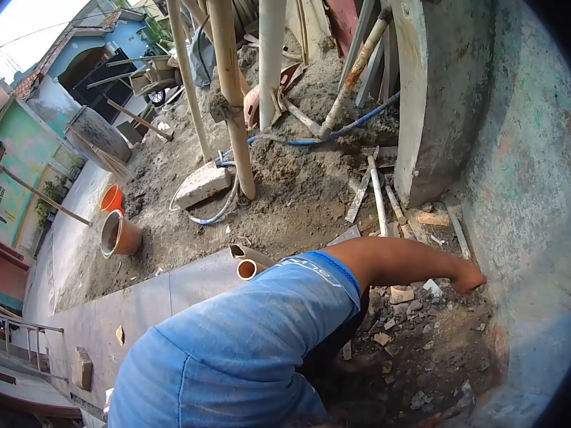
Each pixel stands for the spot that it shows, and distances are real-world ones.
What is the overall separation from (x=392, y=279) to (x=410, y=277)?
0.129 feet

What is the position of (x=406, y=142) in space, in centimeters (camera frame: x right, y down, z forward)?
(36.0, -21.1, 55.3)

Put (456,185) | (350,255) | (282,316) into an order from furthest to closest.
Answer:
(456,185) → (350,255) → (282,316)

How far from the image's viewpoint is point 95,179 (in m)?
2.904

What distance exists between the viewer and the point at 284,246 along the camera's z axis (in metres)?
0.876

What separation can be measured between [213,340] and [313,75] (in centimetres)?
117.9

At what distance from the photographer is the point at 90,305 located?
100.7 centimetres

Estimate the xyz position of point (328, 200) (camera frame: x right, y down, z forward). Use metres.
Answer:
(0.173, -0.054, 0.874)

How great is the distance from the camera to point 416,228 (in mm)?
718

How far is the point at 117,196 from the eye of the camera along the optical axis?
1.436m

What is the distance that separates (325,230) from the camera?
84.7cm

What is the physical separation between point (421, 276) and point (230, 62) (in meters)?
0.639

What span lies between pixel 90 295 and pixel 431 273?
195.7 cm

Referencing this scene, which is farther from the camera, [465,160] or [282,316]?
[465,160]

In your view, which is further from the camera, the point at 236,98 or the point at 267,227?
the point at 267,227

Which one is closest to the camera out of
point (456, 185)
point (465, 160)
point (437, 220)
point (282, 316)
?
point (282, 316)

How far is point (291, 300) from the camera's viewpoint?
169 millimetres

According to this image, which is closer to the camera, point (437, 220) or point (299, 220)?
point (437, 220)

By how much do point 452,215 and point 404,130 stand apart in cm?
36.8

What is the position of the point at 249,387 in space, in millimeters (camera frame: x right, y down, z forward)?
(-21, 111, 107)

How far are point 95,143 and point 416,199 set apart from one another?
292.8cm

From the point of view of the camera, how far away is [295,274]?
7.93 inches

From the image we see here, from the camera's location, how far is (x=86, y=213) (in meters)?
2.133
